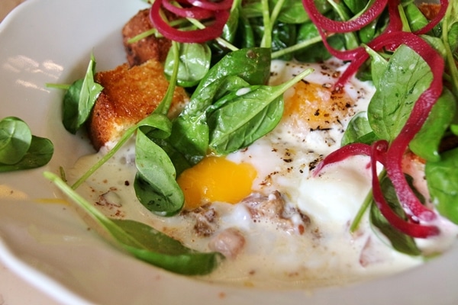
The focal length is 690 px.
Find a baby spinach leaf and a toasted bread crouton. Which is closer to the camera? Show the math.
Baby spinach leaf: at (145, 239), depth ≈ 25.0 cm
Toasted bread crouton: at (129, 100), depth ≈ 31.9 cm
Compare the depths: 25.0 < 31.9
Closer: baby spinach leaf
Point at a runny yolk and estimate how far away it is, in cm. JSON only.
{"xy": [216, 181], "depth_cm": 29.7}
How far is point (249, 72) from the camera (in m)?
0.305
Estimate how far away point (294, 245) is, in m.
0.266
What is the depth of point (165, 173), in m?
0.279
